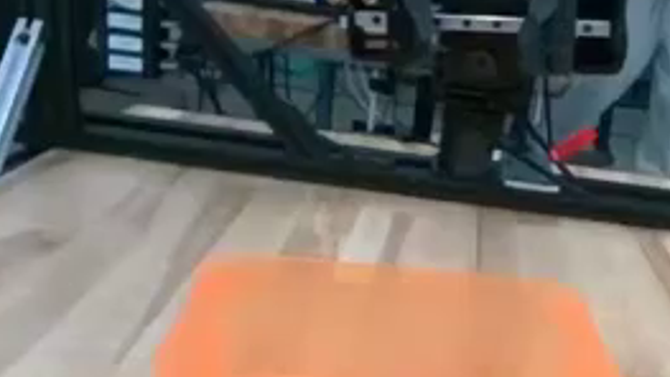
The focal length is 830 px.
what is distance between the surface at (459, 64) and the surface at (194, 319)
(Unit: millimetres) It comes to 293mm.
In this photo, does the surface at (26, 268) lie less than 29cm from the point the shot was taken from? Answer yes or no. no
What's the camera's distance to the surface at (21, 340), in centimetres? It's roughly 46.5cm from the lens.
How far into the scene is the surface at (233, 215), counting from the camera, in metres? About 0.667m.
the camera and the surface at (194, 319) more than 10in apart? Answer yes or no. yes
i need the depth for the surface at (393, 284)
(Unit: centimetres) That's 41.7cm.
